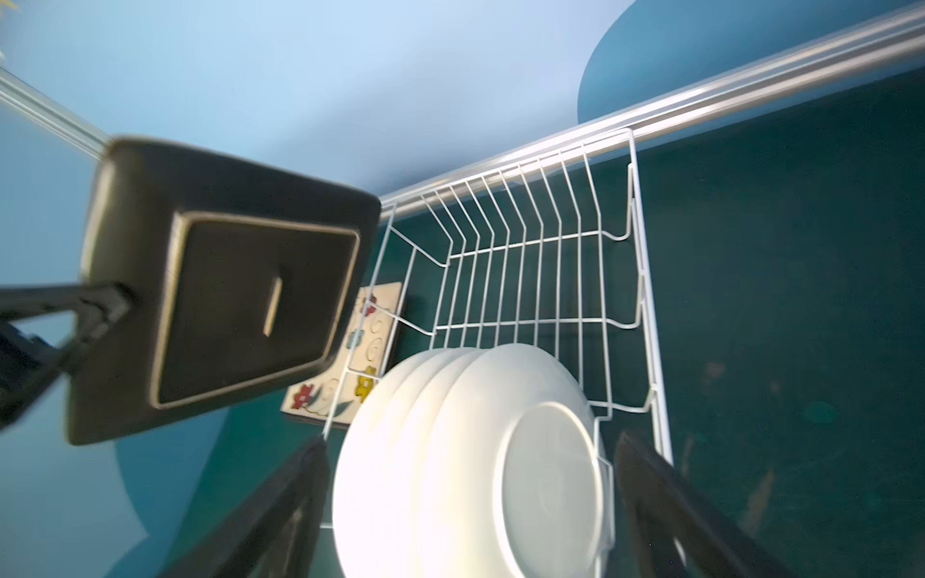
The arm's lateral step to align the jaws with the black-backed square plate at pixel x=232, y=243 is 16.9 cm left.
The distance from the camera to the black-backed square plate is 23.5 cm.
